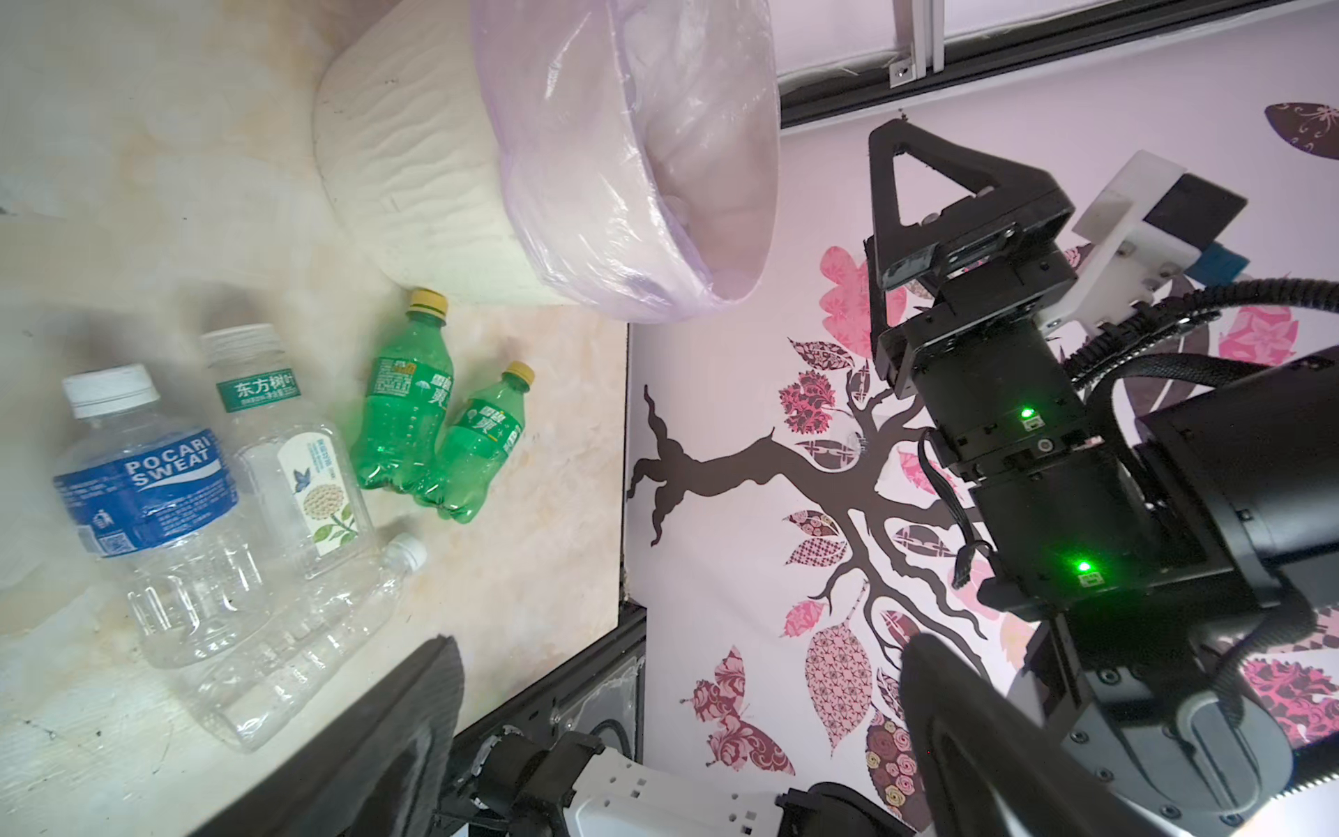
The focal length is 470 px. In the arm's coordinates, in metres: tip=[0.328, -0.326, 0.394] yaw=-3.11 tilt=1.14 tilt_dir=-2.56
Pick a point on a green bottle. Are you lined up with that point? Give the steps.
Green bottle: pixel (411, 367)
Going straight down, the gripper lands at: (130, 514)
Offset right in the image: about 0.150 m
Offset up in the image: about 0.084 m
Image right, in the arm's axes = (cos(yaw), sin(yaw)) = (cos(-3.11), sin(-3.11)) = (-1.000, -0.032)
Image up, in the arm's axes = (-sin(yaw), cos(yaw)) = (0.032, -1.000)
Move = offset right * image right + offset up * image up = 0.150 * (-1.000, -0.032) + 0.084 * (0.032, -1.000) = (-0.147, -0.089) m
New position = tip + move = (0.328, -0.326) + (-0.147, -0.089) = (0.181, -0.415) m
Distance to move = sqrt((-0.147)^2 + (-0.089)^2) = 0.172 m
Lined up (within 0.02 m)? 0.172 >= 0.02, so no
